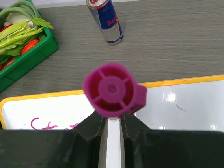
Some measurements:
The z-distance from the camera to the spot at column 24, row 119 is 0.236 m.
The magenta marker @ column 112, row 90 sits 0.074 m from the camera.
From the viewpoint of this photo, the board @ column 187, row 106 is 0.170 m away.
The distance from the spot at column 34, row 71 to the spot at column 135, row 57 is 0.315 m.
Between the magenta marker @ column 112, row 90 and the board @ column 187, row 106, the distance is 0.130 m.
From the lens, the spot at column 28, row 15 is about 0.460 m away.
From the lens, the spot at column 135, row 57 is about 0.397 m away.
The estimated depth of the spot at column 34, row 71 from the camera is 0.482 m.
